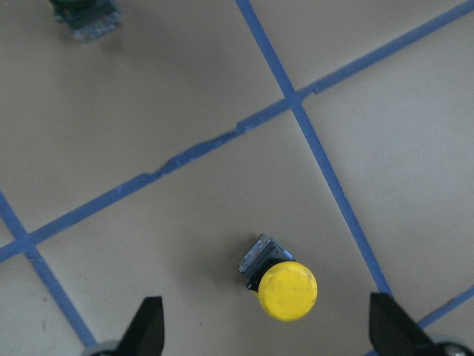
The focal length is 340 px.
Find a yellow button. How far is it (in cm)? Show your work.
Location: (289, 285)
Opposite edges: (274, 318), (301, 264)
Apparent span = sqrt((301 - 274)^2 + (318 - 264)^2) = 60 px
True span: about 3.7 cm
Distance from the camera = focal length * true span / apparent span = 340 * 3.7 / 60 = 21.0 cm
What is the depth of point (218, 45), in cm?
27.3
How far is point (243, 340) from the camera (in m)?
0.295
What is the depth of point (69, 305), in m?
0.271
